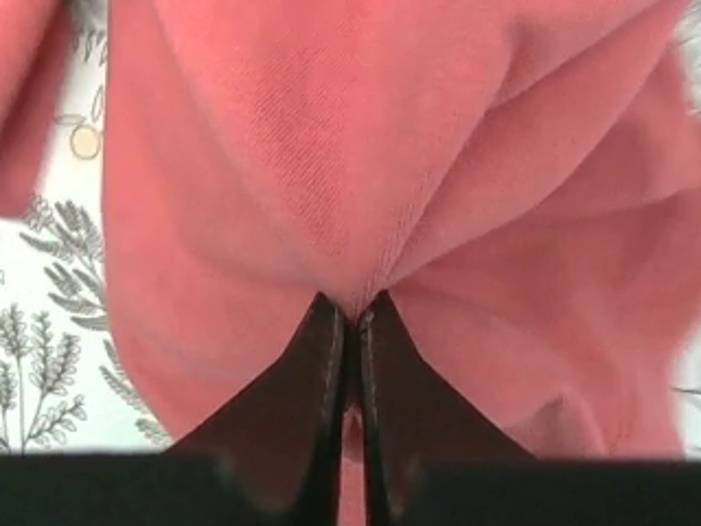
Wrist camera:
The distance from the camera to pixel <82, 303> exceeds that to pixel <592, 299> by 1.9 in.
The range from the camera to pixel <603, 66> is 6.5 in.
The estimated depth of pixel <474, 20> from the camera is 6.2 in.
